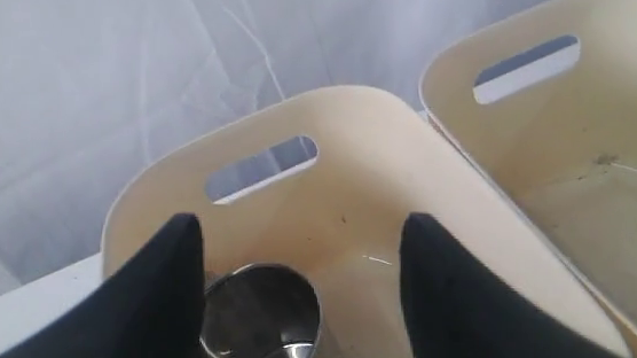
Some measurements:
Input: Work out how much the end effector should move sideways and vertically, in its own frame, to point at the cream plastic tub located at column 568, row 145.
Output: right: 19.5 cm and down: 10.0 cm
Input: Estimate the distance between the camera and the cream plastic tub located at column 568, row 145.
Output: approx. 40.9 cm
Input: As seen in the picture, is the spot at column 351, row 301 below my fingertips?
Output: yes
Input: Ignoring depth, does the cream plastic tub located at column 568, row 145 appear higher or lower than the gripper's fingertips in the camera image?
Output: higher
